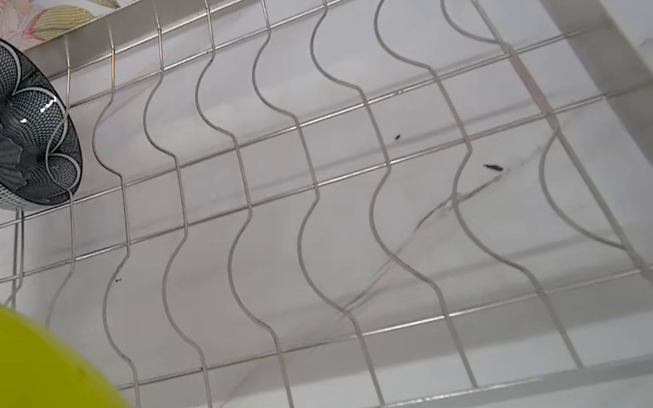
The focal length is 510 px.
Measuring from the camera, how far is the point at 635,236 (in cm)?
30.2

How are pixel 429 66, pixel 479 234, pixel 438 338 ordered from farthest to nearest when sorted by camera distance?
pixel 429 66 > pixel 479 234 > pixel 438 338

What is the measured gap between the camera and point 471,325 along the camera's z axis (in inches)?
11.23

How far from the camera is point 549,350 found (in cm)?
27.9

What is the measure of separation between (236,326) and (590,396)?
0.547 feet

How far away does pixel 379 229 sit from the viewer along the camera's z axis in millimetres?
310

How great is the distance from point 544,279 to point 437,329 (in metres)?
0.055

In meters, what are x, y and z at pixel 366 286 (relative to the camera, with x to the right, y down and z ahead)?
(0.019, 0.043, 0.296)

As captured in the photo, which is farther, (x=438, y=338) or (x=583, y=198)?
(x=583, y=198)

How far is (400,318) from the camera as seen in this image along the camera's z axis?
0.288m

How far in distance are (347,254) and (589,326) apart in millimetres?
113

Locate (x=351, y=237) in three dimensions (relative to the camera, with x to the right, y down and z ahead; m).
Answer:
(0.011, 0.019, 0.308)

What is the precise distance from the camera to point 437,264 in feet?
0.982

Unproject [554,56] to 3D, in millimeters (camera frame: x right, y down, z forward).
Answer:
(111, -70, 326)

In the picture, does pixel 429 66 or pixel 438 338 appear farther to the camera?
pixel 429 66

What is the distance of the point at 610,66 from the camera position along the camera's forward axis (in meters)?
0.289

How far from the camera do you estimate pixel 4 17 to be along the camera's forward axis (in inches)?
16.88

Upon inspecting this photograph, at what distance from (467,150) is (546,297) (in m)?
0.085

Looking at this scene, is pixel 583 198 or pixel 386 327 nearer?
pixel 386 327

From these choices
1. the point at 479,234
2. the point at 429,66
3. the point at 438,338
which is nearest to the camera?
the point at 438,338

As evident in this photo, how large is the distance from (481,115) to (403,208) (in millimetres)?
71

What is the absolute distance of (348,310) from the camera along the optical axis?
29.0 cm

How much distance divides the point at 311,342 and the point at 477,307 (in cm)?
8.4
